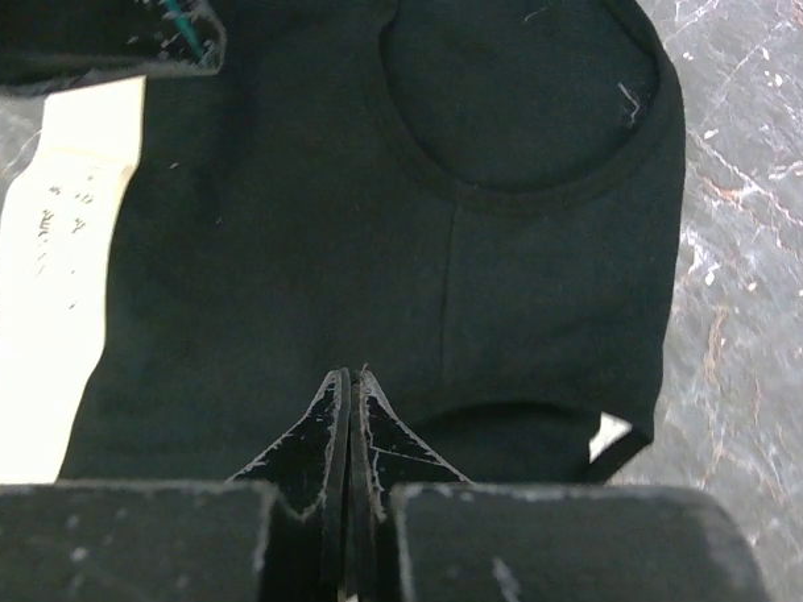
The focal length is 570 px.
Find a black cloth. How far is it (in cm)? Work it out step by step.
Pixel: (400, 214)
Opposite edges: (114, 237), (677, 241)
Span in pixels = sqrt((677 - 114)**2 + (241 - 237)**2) = 563 px
Real span ~ 19.8 cm
Depth = focal length * real span / span in pixels = 570 * 19.8 / 563 = 20.0 cm
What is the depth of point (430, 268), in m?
0.206
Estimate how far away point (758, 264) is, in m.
0.207
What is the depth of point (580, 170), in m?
0.205
